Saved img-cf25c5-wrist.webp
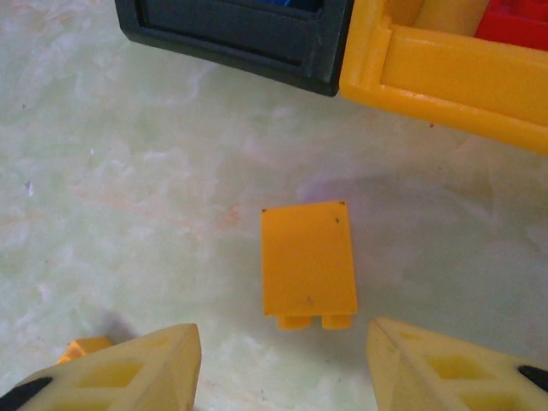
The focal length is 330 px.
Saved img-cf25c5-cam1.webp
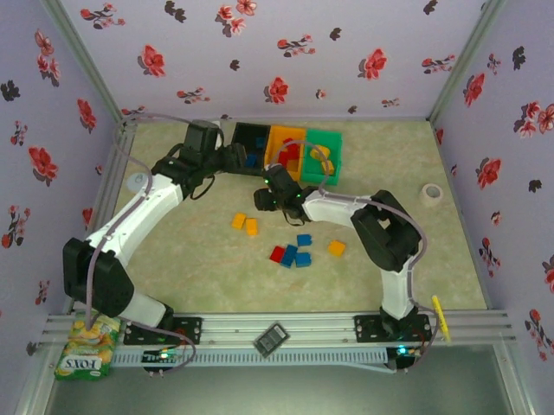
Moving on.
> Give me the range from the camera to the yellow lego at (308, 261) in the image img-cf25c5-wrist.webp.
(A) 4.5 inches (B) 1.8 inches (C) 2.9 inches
A
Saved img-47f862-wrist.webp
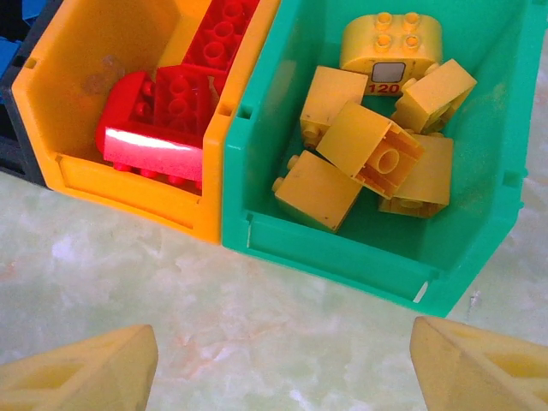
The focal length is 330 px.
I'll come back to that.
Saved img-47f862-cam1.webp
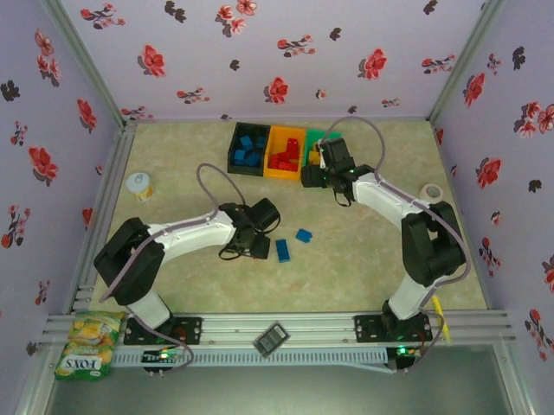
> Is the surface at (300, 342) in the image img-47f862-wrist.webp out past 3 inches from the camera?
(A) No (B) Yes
B
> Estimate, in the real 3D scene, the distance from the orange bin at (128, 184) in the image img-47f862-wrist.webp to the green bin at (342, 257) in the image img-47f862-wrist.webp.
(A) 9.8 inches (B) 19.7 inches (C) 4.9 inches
C
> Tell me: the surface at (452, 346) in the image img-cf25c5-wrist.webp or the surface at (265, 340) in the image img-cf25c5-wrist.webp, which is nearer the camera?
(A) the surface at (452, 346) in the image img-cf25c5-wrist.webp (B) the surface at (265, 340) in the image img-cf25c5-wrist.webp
A
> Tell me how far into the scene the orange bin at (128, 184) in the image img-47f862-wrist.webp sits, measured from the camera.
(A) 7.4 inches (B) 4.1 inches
A
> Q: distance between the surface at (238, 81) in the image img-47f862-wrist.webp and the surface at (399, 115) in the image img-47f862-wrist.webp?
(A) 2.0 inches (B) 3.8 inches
B
